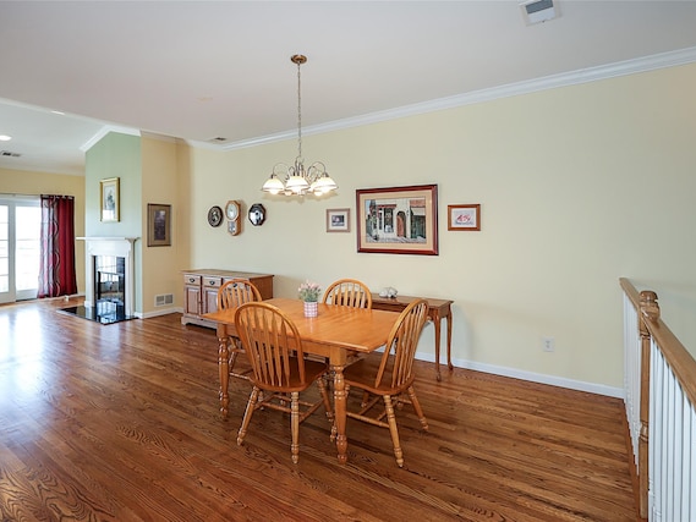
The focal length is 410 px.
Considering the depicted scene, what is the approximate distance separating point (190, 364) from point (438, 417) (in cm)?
255

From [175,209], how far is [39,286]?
3.60 m

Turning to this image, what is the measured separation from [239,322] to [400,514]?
4.45ft

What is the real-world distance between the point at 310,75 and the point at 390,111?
121 centimetres

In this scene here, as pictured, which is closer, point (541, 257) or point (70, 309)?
point (541, 257)

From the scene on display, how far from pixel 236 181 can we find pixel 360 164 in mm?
2157

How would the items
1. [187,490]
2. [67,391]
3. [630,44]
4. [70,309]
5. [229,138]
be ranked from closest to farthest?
[187,490] → [630,44] → [67,391] → [229,138] → [70,309]

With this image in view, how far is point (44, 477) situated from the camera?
2.25 m

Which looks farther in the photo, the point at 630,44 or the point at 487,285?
the point at 487,285

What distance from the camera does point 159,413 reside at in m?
3.01

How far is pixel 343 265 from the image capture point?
4789mm

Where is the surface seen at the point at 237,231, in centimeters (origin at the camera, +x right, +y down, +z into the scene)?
(-159, -42, 584)

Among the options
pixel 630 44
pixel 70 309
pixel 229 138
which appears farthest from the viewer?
pixel 70 309

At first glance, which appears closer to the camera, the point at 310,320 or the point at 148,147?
the point at 310,320

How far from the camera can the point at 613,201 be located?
326cm

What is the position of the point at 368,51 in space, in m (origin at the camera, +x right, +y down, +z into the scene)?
(0.15, -1.51, 2.93)

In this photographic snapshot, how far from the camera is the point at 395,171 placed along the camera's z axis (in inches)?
170

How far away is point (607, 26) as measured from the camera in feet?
8.60

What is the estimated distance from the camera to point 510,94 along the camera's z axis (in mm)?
3635

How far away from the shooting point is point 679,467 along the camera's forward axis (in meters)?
1.25

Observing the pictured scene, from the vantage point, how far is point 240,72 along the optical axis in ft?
10.7

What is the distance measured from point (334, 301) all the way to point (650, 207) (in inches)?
103

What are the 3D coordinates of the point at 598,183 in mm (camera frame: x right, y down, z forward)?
(2016, -620, 3309)
